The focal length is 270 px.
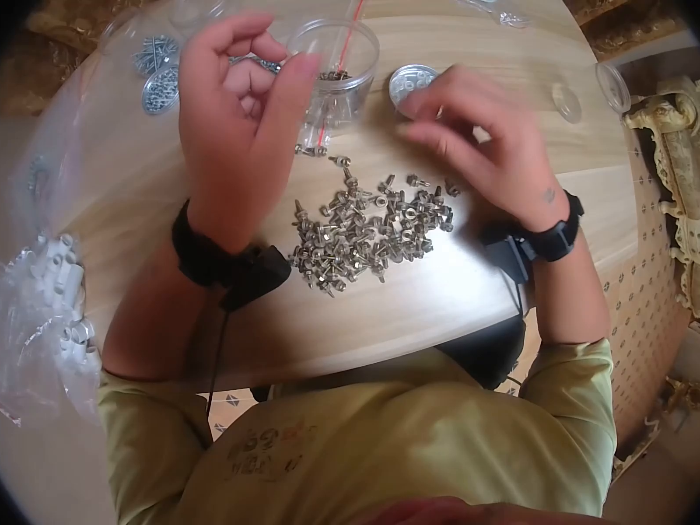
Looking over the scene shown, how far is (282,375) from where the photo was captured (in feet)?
0.965

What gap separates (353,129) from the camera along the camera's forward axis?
0.771 ft

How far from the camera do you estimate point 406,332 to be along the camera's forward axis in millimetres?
279

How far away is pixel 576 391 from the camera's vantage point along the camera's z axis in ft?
0.589

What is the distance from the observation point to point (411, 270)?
26.5cm

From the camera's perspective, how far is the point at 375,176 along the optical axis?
0.808 feet

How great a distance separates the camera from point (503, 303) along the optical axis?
0.275m

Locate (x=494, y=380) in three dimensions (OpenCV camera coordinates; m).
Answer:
(0.259, 0.209, 0.397)

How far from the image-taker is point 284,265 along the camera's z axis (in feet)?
0.730

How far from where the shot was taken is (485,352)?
37.4 centimetres

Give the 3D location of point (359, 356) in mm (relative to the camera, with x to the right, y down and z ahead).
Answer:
(10, 104, 284)
